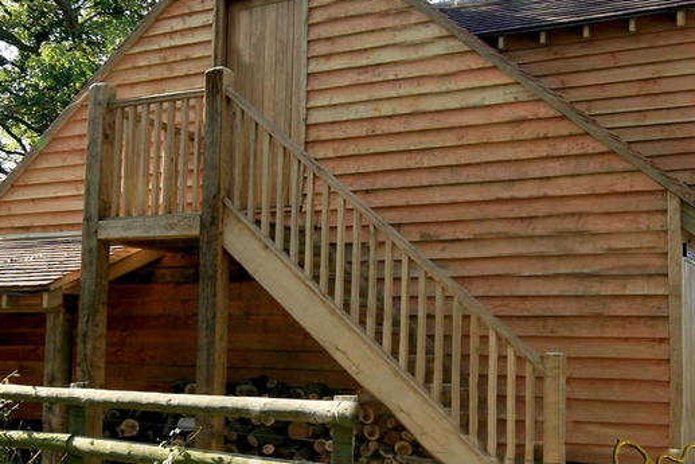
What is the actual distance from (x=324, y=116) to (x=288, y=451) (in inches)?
139

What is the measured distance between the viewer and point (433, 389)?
6.35 m

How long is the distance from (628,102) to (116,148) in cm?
534

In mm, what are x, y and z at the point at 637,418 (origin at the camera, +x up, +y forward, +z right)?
(-1549, 7320, 2400)

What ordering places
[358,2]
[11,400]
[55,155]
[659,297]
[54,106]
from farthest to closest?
[54,106] > [55,155] > [358,2] > [659,297] > [11,400]

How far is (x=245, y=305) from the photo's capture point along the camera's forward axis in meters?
9.60

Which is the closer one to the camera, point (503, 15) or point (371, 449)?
point (371, 449)

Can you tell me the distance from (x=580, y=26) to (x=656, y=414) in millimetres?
4366

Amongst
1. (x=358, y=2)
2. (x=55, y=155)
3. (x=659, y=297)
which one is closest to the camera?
(x=659, y=297)

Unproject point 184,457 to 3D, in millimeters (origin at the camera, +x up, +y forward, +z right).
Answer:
(-1339, 5112, -964)

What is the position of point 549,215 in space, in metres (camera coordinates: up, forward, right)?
(0.14, 7.93, 1.81)

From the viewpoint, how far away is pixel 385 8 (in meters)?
8.99

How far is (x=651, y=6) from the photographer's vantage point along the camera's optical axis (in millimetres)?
9208

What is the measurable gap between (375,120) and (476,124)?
114 cm

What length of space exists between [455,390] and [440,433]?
13.5 inches

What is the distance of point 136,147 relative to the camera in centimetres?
832

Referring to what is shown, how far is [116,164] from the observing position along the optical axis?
8.40m

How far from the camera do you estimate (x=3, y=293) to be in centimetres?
862

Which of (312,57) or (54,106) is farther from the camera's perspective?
(54,106)

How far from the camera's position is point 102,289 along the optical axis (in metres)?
8.18

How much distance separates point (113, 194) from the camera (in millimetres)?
8388

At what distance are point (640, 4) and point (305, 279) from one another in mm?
4926

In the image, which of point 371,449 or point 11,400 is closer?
point 11,400
